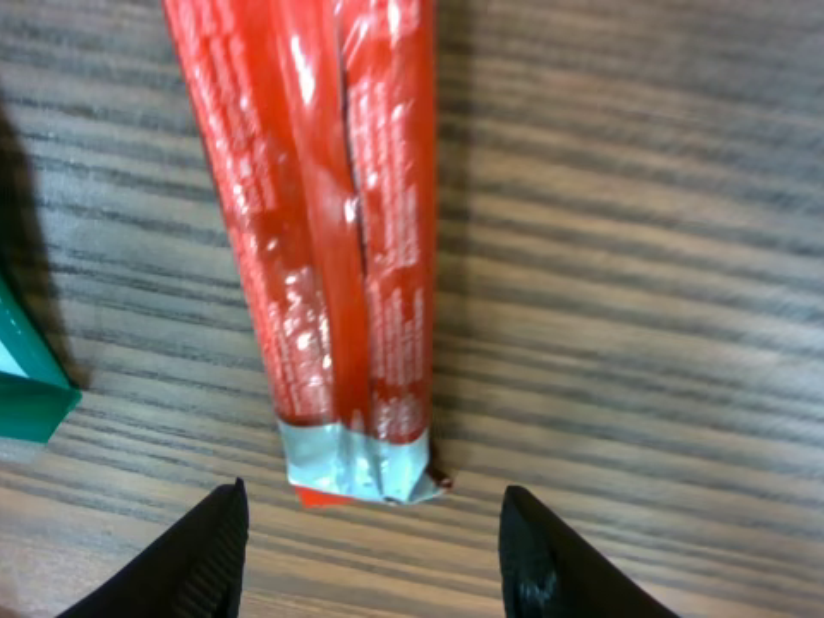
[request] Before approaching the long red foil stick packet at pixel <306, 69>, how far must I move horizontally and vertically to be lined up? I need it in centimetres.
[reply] left 1, up 7
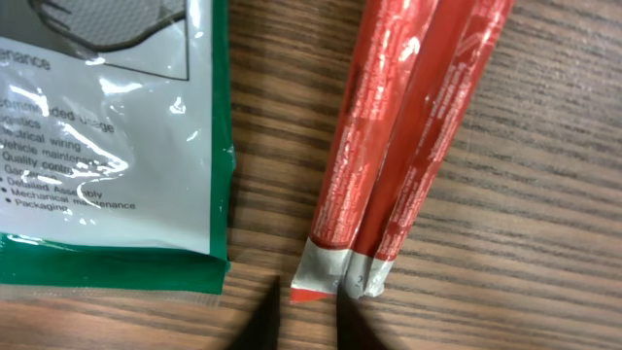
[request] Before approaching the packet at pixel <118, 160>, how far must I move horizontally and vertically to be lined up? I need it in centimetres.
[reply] left 5, up 4
